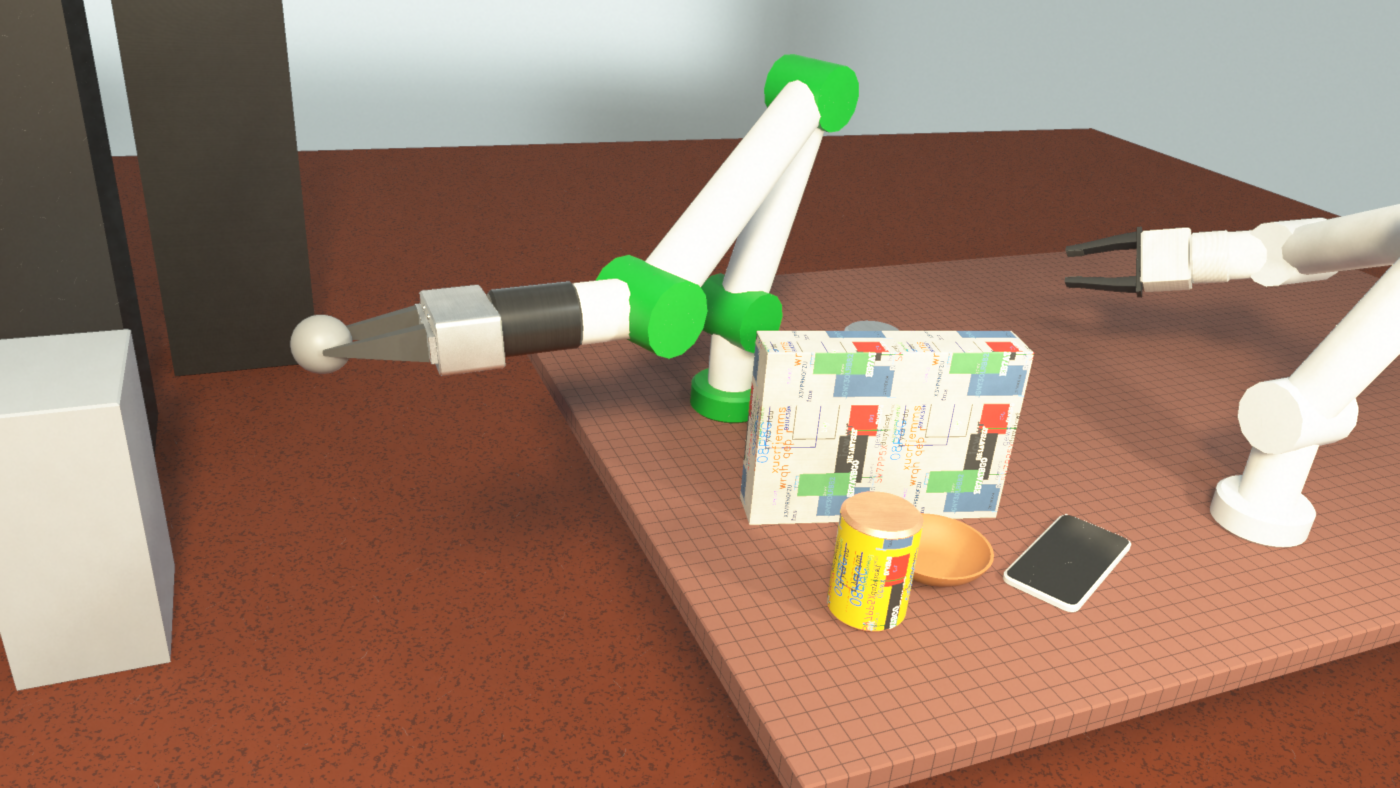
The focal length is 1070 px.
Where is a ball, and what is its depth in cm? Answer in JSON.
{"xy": [319, 340], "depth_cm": 89.1}
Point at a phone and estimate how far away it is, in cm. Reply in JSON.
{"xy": [1067, 562], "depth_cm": 108.3}
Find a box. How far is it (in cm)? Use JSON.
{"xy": [881, 421], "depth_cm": 108.5}
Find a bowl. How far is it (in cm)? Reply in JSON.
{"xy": [950, 553], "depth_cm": 108.9}
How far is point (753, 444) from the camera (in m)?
1.096
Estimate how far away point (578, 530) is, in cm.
242.4
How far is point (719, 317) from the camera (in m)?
1.270
